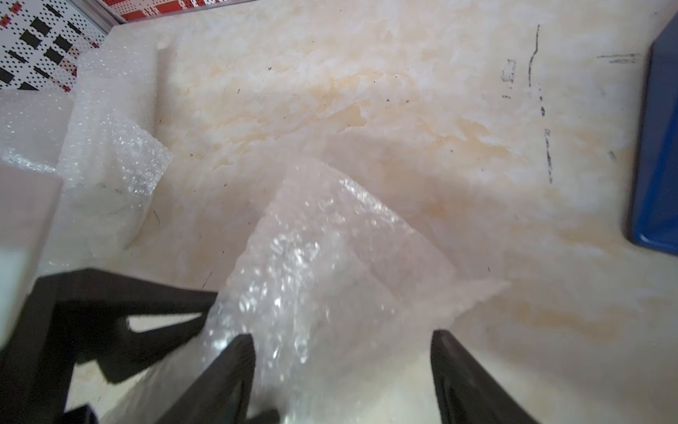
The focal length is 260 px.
The photo places the spot at pixel (606, 151) at a depth of 7.1 inches.
The distance of the spot at pixel (58, 364) from the spot at pixel (429, 18) is about 14.4 inches.
Comparing how far the spot at pixel (304, 68) and the spot at pixel (58, 364) are from the camera, the nearer is the spot at pixel (58, 364).
